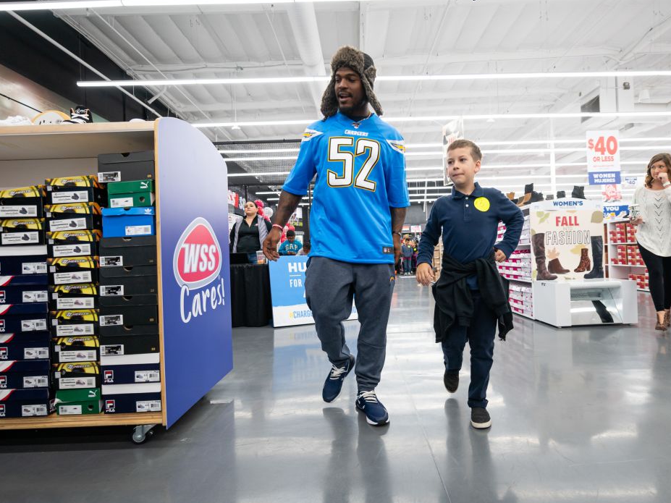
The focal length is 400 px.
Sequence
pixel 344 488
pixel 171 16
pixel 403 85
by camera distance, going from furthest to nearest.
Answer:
1. pixel 403 85
2. pixel 171 16
3. pixel 344 488

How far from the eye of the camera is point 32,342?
1.79m

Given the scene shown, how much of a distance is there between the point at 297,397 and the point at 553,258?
10.7 ft

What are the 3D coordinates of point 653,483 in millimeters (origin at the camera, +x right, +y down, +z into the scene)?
(999, 728, 1165)

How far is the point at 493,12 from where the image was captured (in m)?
6.94

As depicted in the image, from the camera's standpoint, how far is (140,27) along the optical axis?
7.75m

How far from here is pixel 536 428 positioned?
1.60m

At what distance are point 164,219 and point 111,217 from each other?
0.74ft

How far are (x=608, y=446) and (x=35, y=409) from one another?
2.31 meters

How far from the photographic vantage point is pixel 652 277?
11.5 feet

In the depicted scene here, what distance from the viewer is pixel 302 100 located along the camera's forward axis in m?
11.0

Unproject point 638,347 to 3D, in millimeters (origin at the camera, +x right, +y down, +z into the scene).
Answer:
(2360, 749, 2908)

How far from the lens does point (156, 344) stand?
171cm

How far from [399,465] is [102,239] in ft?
4.88

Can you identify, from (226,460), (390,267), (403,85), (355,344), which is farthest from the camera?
(403,85)

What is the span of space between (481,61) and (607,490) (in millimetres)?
9386

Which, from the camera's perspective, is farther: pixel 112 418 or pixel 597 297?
pixel 597 297

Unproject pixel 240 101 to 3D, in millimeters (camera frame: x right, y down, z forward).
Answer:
(-2575, -4148, 11214)

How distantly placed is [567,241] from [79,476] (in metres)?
4.34

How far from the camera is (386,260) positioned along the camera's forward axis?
1.73 metres

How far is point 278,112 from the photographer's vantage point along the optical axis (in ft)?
40.2

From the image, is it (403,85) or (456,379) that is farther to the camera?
(403,85)

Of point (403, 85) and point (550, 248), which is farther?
point (403, 85)
